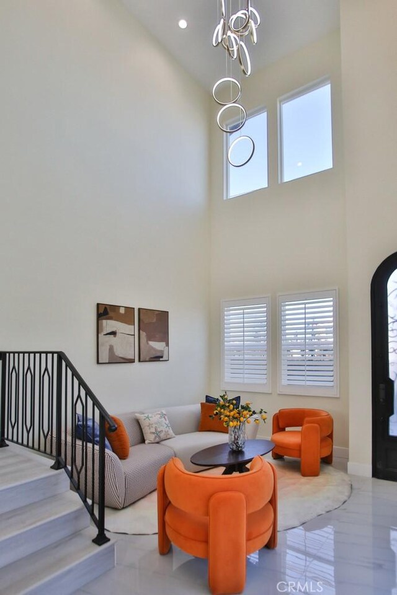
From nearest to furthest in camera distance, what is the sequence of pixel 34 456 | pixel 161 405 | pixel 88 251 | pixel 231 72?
pixel 34 456, pixel 88 251, pixel 161 405, pixel 231 72

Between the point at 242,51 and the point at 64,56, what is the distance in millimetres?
2626

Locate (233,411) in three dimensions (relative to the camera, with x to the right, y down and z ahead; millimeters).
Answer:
(365, 1191, 4086)

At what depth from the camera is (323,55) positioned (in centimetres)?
643

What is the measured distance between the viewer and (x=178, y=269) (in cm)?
667

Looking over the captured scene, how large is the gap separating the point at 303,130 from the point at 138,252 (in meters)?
3.51

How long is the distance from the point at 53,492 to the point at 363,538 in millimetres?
2603

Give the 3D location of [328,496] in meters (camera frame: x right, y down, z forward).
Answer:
(1.40, 2.15, 4.23)

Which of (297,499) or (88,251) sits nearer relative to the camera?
(297,499)

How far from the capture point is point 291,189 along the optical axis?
6547mm

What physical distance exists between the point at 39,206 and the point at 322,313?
166 inches

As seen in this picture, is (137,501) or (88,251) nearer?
(137,501)

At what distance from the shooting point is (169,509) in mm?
3012

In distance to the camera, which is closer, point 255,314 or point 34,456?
point 34,456

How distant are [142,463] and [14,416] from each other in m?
1.41

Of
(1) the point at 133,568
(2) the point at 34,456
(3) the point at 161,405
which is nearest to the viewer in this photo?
(1) the point at 133,568

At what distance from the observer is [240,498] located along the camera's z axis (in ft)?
8.51

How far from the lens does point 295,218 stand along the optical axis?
6.45 metres

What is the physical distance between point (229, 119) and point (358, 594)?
7.26 metres

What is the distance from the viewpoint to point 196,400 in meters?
6.88

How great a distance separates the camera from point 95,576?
8.86 ft

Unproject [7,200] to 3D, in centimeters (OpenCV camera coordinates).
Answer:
(-200, -102, 412)

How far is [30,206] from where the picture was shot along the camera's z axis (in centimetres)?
436
